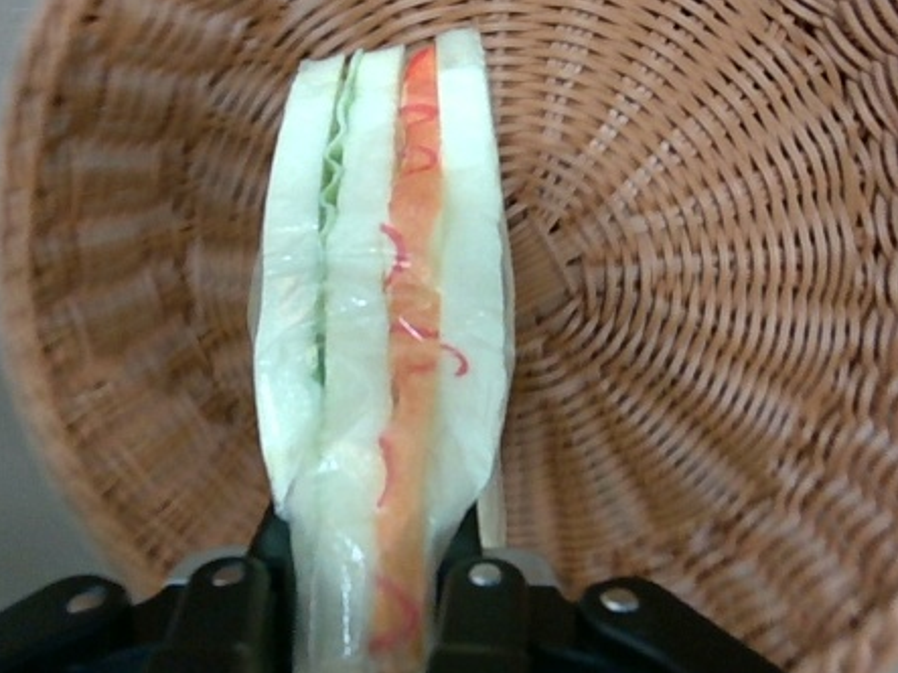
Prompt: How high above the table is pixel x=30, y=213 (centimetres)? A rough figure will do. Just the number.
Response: 5

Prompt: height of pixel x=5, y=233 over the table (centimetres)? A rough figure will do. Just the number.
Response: 5

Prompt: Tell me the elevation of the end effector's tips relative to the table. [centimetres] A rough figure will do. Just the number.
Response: 11

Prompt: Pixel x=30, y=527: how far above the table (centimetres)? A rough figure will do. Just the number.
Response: 0

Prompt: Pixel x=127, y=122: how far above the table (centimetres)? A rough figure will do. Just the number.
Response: 3

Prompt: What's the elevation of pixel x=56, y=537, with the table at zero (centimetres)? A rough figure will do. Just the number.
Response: 0

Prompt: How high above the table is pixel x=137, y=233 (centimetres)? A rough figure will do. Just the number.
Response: 2

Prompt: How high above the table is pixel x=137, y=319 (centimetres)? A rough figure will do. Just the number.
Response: 2

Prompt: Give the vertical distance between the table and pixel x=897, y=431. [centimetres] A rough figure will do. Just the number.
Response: 3

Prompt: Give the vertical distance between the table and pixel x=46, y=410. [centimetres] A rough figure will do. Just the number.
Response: 5

